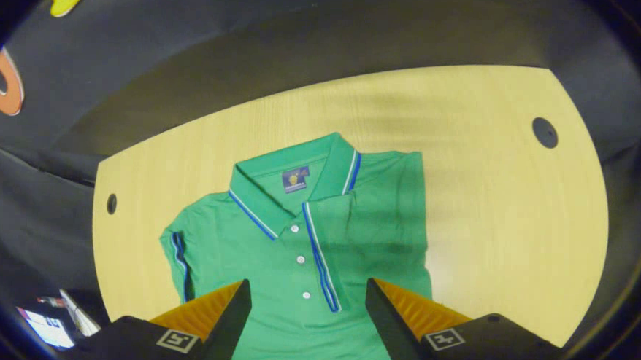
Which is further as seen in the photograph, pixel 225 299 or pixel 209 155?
pixel 209 155

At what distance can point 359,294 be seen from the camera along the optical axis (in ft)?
0.778

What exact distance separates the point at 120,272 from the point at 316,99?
0.528m

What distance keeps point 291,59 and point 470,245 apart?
12.71 inches

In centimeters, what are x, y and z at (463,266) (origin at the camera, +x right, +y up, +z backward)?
(16.3, -10.4, -21.9)

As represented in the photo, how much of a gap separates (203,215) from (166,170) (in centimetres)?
14.1

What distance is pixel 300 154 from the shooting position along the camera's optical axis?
30.5 cm

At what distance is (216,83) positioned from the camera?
28.3 centimetres

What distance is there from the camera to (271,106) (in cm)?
34.7

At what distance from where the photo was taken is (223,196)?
311 mm

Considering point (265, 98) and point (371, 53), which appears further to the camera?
point (265, 98)

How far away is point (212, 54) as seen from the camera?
217 millimetres

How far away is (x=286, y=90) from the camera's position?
1.130 ft

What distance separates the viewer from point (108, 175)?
1.358ft

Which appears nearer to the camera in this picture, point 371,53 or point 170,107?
point 371,53

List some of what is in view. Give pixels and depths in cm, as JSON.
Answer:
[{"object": "green polo shirt", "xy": [306, 279], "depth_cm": 25.3}]

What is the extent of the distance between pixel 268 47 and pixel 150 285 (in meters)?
0.445

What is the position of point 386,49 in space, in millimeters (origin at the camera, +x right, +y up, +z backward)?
(85, 186, -251)
